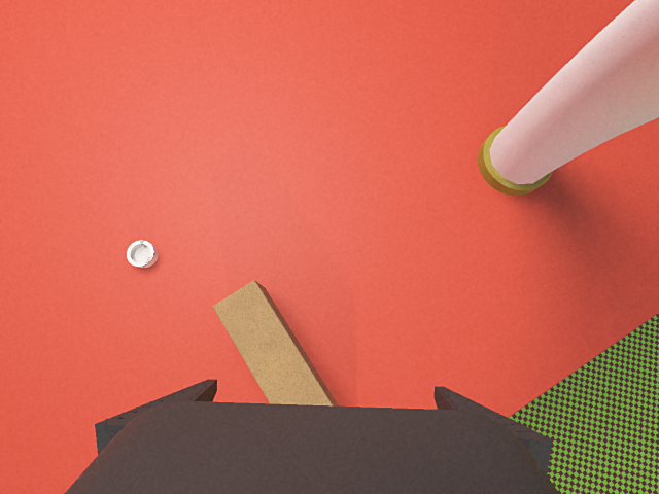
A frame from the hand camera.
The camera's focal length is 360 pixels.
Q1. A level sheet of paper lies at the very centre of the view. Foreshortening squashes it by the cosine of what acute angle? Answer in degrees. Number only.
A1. 13

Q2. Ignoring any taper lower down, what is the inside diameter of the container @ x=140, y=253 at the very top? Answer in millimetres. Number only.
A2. 23

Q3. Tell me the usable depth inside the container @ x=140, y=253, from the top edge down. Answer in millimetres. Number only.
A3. 10

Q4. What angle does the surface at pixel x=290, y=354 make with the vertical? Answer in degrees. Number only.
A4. 90

